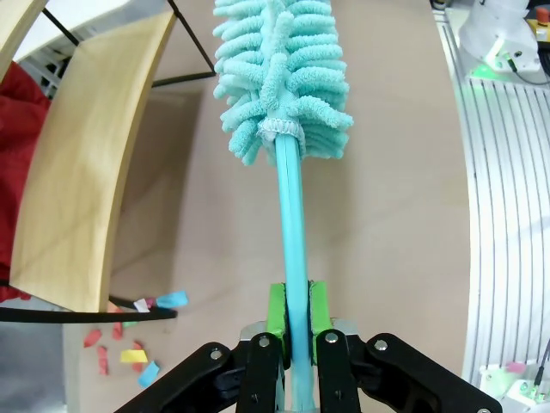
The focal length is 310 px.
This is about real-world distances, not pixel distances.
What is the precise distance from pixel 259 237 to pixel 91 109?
0.924 ft

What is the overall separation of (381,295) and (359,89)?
30.1 centimetres

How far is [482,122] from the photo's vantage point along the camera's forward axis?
529 millimetres

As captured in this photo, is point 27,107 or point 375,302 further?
point 27,107

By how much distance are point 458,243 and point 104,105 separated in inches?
18.95

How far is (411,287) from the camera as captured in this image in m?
0.360

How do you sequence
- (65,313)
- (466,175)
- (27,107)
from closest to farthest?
(65,313) → (466,175) → (27,107)

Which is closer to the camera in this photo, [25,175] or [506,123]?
[25,175]

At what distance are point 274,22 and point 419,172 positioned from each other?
32.5 centimetres

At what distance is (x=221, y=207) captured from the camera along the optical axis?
43.6 centimetres

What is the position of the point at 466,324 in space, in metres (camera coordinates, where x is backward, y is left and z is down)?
(-0.333, -0.234, 0.134)

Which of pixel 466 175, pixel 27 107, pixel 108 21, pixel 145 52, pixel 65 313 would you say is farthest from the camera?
pixel 108 21

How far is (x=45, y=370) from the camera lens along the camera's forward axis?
1432 mm

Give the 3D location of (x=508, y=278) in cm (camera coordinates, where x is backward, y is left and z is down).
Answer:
(-45.2, -40.9, 10.7)

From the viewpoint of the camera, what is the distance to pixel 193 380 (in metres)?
0.086

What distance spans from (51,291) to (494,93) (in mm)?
855

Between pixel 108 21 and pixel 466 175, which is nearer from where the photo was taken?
pixel 466 175

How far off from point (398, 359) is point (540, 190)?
2.043 ft

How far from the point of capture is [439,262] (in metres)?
0.359

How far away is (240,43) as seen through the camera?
0.136 m

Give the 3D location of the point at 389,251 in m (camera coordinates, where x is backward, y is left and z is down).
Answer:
(-0.376, -0.136, 0.041)

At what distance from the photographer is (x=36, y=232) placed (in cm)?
30.6

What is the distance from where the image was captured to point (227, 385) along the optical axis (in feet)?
0.313
